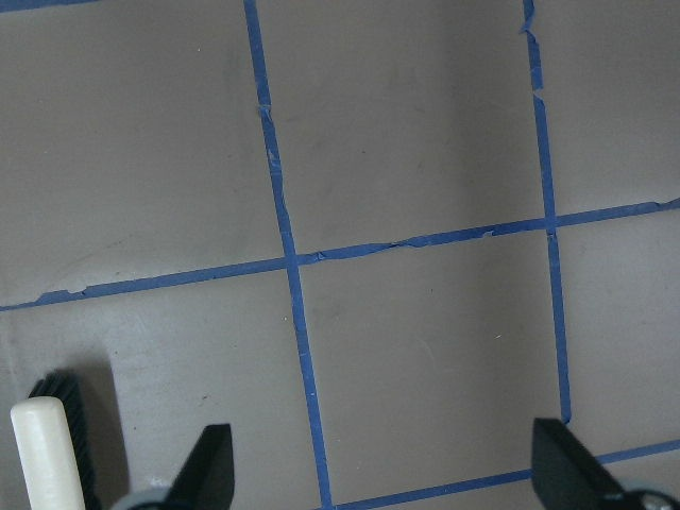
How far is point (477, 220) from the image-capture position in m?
0.442

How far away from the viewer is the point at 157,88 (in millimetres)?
405

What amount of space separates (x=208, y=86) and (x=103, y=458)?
13.28 inches

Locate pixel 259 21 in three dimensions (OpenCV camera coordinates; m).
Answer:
(-0.068, -0.192, 0.406)

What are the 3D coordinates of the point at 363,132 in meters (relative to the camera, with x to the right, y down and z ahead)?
(0.019, -0.105, 0.424)

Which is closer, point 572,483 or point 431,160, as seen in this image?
point 572,483

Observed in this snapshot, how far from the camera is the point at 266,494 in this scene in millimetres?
454

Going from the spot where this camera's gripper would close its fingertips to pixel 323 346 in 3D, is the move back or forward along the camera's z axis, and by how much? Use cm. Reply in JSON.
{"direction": "forward", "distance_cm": 28.3}

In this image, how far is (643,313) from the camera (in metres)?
0.467

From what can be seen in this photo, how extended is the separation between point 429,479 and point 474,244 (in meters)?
0.226

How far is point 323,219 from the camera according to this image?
430 mm

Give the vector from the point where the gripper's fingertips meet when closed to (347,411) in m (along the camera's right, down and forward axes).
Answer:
(-0.007, 0.086, 0.292)

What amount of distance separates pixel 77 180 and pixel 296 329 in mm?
222

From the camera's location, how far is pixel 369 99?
42.2cm

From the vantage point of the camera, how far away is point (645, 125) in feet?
1.463

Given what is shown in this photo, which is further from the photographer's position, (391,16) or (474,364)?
(474,364)

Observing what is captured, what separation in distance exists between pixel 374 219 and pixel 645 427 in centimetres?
33.8

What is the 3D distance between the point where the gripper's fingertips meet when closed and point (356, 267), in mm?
281

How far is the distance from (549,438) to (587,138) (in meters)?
0.382

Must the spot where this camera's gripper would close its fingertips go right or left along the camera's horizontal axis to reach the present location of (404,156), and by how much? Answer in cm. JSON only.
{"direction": "right", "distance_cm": 4.2}

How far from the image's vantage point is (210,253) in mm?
425

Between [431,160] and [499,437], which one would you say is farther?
[499,437]

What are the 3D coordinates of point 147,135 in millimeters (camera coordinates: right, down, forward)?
(-161, -99, 409)

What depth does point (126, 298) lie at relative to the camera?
1.389 feet

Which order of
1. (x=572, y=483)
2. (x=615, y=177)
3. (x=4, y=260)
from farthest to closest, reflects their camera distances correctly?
(x=615, y=177)
(x=4, y=260)
(x=572, y=483)

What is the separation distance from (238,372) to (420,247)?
196mm

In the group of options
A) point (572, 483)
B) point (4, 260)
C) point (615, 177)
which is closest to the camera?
point (572, 483)
